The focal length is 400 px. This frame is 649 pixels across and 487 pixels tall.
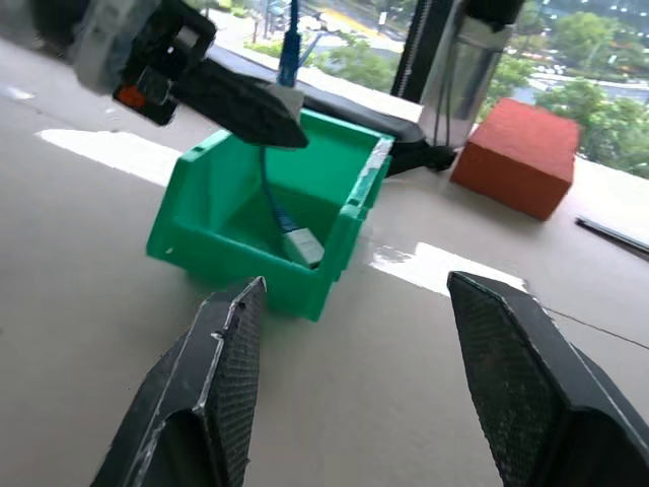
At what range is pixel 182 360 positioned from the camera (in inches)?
2.63

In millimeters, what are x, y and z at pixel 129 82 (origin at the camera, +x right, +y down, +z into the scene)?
(-103, -87, 214)

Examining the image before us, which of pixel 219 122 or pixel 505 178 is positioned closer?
pixel 219 122

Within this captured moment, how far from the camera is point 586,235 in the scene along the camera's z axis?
44.5 centimetres

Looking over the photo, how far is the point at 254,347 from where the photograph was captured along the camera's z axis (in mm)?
89

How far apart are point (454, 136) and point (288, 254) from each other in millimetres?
334

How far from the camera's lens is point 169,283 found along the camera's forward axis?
26.6 centimetres

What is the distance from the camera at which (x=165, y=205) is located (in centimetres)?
23.9

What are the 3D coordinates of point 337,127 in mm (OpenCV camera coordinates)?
(16, -102, 351)

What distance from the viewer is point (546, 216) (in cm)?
45.1

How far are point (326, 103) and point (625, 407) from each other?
0.529m

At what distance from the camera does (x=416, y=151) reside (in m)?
0.494

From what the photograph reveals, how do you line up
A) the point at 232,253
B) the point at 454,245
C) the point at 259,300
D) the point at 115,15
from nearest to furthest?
1. the point at 259,300
2. the point at 115,15
3. the point at 232,253
4. the point at 454,245

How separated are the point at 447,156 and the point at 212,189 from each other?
333 millimetres

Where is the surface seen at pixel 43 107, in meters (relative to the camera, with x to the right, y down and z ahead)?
(-0.301, -0.149, 0.431)

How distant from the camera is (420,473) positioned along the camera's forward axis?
0.200m

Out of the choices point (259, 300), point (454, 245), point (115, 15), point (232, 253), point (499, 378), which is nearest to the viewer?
point (499, 378)

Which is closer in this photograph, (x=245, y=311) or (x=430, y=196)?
(x=245, y=311)

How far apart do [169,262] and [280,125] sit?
11.1 centimetres

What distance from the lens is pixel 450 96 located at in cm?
50.4

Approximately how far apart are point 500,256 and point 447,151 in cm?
17.9

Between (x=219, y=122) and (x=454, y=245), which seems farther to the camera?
(x=454, y=245)

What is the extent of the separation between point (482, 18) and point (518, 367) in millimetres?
497
